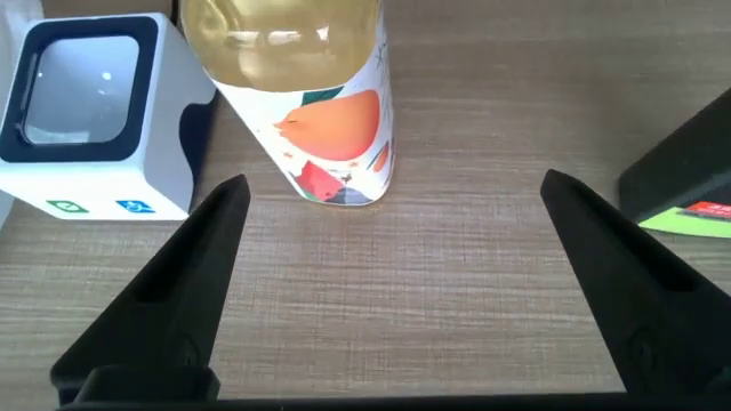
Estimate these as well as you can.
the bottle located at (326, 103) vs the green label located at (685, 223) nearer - The bottle
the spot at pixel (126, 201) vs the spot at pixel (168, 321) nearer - The spot at pixel (168, 321)
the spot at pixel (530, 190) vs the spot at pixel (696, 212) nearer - The spot at pixel (696, 212)
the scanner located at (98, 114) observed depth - 199 millimeters
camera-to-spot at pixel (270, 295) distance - 212 millimeters
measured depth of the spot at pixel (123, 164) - 184 millimeters
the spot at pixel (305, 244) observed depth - 221 millimeters
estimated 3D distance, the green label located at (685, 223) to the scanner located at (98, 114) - 314 millimeters
